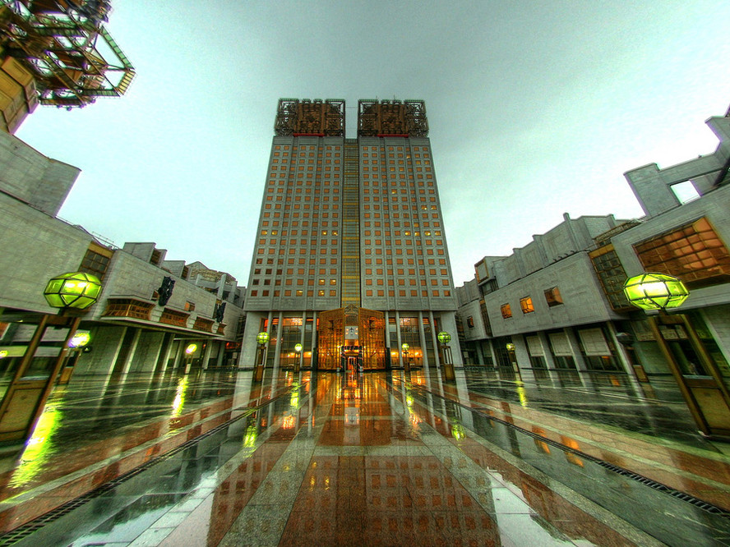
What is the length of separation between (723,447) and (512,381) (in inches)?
603

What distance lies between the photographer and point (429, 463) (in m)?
4.59

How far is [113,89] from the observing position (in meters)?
31.2

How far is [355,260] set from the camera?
49.7 m

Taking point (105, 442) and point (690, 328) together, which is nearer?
point (105, 442)

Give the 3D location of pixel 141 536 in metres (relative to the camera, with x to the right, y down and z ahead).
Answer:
(-2.36, 2.76, 2.48)

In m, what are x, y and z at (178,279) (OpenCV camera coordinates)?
(-27.44, 0.84, 34.84)

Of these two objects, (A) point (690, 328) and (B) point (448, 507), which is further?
(A) point (690, 328)

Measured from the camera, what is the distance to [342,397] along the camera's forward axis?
39.0ft

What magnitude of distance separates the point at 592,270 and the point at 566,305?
4.52 meters

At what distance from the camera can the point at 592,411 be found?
29.6 feet

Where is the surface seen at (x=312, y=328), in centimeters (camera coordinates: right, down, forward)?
(-956, 973, 4358)

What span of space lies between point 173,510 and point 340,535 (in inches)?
85.0

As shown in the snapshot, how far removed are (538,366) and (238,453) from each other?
135ft

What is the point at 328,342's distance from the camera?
37.7m

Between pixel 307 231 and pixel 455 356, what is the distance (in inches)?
1426

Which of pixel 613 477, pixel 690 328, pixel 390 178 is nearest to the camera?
pixel 613 477

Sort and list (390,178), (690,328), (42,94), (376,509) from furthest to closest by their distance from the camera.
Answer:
(390,178)
(42,94)
(690,328)
(376,509)

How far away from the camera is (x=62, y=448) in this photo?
16.3ft

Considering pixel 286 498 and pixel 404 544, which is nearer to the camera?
pixel 404 544

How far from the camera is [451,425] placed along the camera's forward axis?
7.17 metres

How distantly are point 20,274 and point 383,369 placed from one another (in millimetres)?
40043

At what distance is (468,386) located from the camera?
16045 mm
